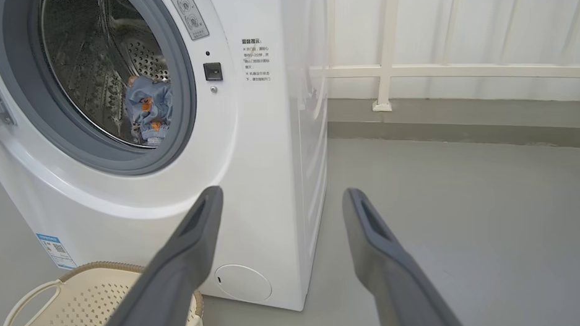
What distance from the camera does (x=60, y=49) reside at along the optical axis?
0.505m

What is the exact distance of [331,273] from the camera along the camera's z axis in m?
0.636

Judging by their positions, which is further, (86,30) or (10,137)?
(86,30)

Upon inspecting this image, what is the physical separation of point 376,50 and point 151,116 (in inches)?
32.52

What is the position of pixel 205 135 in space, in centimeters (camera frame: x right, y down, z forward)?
(-11.5, -3.7, 40.6)

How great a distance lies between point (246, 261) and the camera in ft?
1.642

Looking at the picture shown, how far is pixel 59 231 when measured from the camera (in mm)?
574

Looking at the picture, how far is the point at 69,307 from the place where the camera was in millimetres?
505

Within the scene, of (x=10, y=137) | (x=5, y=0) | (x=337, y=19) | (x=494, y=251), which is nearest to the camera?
(x=5, y=0)

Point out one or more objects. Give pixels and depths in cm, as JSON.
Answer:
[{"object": "white railing", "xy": [434, 70], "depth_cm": 103.1}]

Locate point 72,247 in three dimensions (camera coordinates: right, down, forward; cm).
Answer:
(-44.5, 17.4, 59.3)

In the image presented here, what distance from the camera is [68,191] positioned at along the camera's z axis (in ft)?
1.669

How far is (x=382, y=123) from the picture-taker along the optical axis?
1051 mm

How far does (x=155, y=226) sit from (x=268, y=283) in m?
0.213

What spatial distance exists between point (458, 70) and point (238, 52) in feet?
3.143

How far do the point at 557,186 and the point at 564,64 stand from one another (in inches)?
19.40

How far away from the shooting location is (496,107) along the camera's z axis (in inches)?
43.19

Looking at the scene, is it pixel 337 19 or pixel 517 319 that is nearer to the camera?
pixel 517 319
